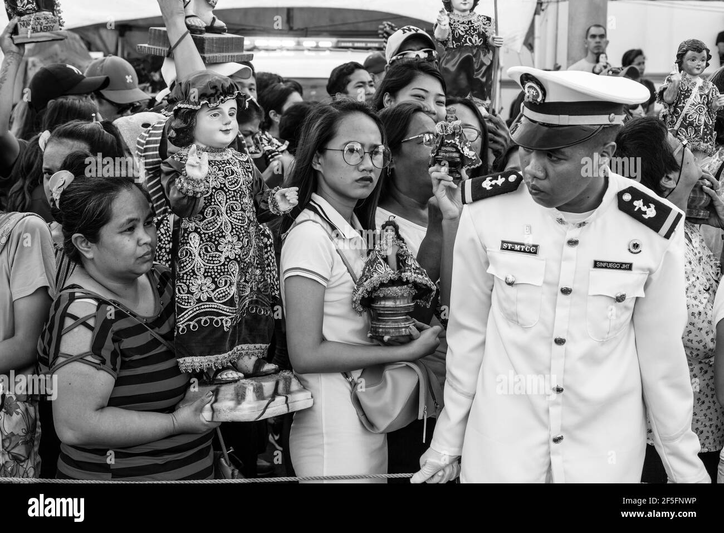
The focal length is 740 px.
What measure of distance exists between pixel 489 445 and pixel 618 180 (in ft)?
2.84

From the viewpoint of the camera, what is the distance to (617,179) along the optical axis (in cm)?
221

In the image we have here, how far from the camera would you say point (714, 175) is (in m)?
3.98

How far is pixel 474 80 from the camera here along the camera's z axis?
4367 mm

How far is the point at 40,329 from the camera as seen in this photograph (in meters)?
2.59

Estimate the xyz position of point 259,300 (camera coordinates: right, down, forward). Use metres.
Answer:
(-0.35, 0.12, 2.55)

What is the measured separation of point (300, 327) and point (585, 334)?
2.88ft

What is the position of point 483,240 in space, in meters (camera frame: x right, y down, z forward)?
(0.36, -0.08, 2.20)

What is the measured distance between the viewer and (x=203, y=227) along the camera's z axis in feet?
7.98

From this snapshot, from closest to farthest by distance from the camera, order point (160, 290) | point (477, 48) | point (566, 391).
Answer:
1. point (566, 391)
2. point (160, 290)
3. point (477, 48)

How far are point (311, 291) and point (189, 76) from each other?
2.98ft

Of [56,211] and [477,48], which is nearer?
[56,211]

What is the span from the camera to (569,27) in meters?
6.68

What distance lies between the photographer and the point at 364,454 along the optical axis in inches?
97.1

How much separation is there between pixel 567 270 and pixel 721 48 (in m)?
7.99

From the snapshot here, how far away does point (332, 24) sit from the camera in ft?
28.9

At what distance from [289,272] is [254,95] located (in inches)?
112

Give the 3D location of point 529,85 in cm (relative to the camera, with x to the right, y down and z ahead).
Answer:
(48, -52, 213)

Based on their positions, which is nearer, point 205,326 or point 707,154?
point 205,326

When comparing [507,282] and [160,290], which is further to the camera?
[160,290]

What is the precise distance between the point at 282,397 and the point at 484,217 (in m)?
0.85

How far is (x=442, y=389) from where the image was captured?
260 cm

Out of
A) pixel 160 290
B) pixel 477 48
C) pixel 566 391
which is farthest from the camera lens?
pixel 477 48
